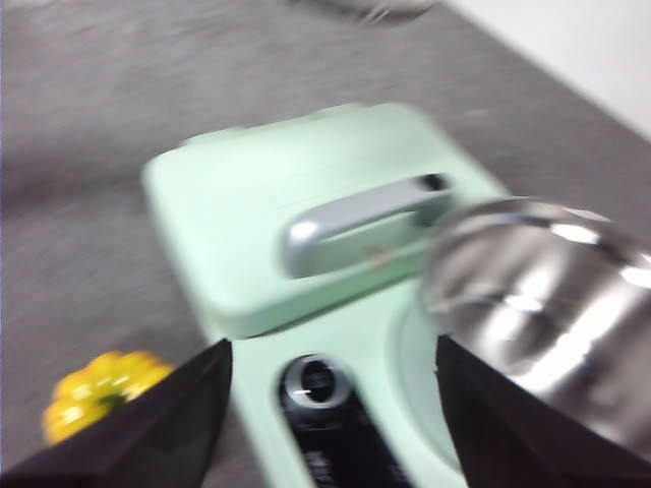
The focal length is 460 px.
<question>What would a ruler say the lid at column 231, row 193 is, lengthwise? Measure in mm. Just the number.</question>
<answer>258</answer>
